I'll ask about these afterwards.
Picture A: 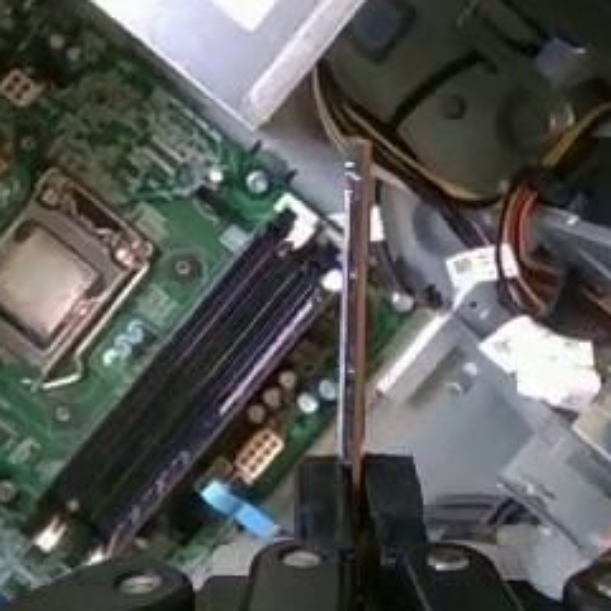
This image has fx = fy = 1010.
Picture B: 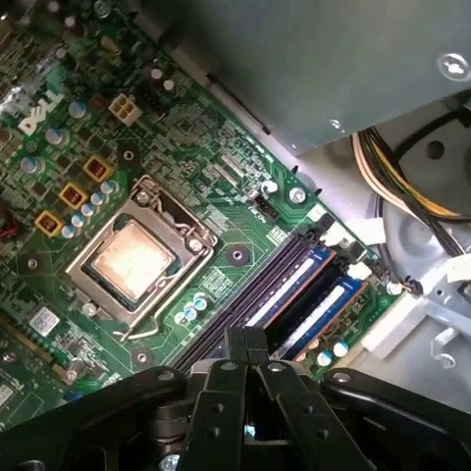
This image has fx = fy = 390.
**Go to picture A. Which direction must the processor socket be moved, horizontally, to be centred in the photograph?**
Right.

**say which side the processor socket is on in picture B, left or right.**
Left.

